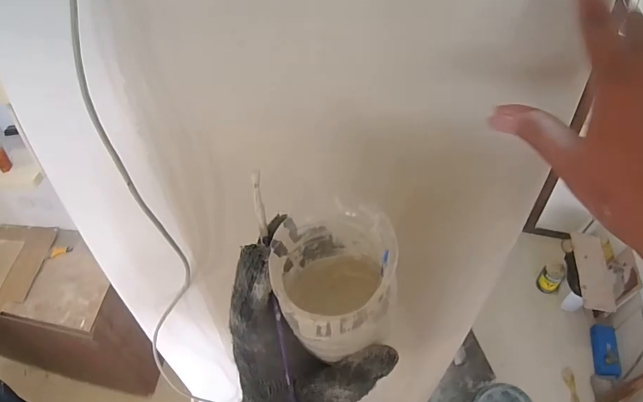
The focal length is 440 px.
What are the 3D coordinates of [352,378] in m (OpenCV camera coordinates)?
(0.020, 0.116, 0.268)

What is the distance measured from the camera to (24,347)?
6.378 ft

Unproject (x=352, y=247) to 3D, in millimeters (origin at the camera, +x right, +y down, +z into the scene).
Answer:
(23, 35, 319)

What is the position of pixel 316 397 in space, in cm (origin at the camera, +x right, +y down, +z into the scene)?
(-0.5, 13.6, 27.9)

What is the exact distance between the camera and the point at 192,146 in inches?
14.40

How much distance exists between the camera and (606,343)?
216.4cm

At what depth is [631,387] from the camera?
181.2cm

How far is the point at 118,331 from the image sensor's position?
68.92 inches

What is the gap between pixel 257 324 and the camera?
268 mm

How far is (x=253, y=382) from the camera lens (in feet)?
0.95

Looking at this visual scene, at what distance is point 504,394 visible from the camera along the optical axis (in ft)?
4.93

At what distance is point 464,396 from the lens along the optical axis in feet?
5.69
